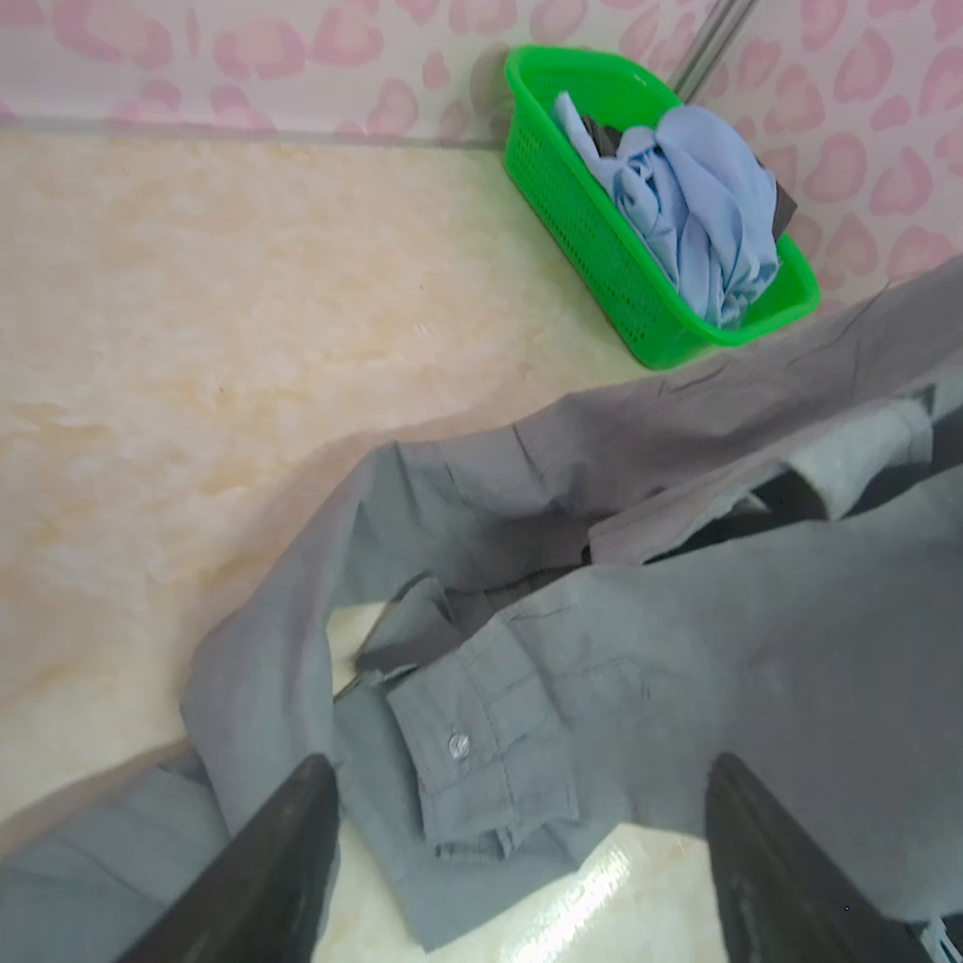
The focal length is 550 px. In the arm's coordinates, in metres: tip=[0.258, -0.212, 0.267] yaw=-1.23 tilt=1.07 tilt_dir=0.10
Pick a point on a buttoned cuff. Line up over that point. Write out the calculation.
Buttoned cuff: pixel (475, 748)
Going straight down, the gripper lands at: (311, 826)
Offset right in the picture ~ 0.066 m
Offset up in the picture ~ 0.031 m
Picture right, in the arm's axes = (cos(yaw), sin(yaw)) = (cos(-1.23), sin(-1.23)) = (0.334, -0.942)
Picture up, in the arm's axes = (-sin(yaw), cos(yaw)) = (0.942, 0.334)
Move = offset right * picture right + offset up * picture up = 0.066 * (0.334, -0.942) + 0.031 * (0.942, 0.334) = (0.051, -0.052) m
New position = tip + move = (0.258, -0.212) + (0.051, -0.052) = (0.309, -0.264) m
Length of the move = sqrt(0.051**2 + (-0.052)**2) = 0.073 m
Lined up already (within 0.02 m)? 0.073 >= 0.02, so no
